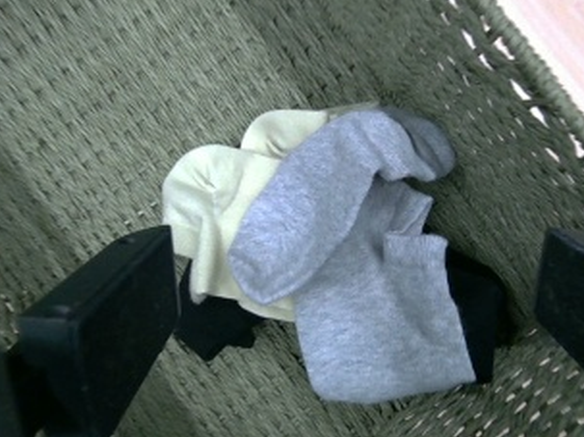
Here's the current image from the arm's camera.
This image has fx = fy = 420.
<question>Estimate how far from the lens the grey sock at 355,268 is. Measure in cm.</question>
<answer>20.1 centimetres.</answer>
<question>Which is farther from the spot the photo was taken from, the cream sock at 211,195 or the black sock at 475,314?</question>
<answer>The cream sock.</answer>
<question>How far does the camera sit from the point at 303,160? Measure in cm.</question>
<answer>20.7 centimetres.</answer>
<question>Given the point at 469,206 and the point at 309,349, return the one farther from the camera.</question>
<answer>The point at 469,206.</answer>
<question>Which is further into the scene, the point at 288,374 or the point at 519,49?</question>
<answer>The point at 288,374.</answer>
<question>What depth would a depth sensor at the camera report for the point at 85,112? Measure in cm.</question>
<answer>26.3 centimetres.</answer>
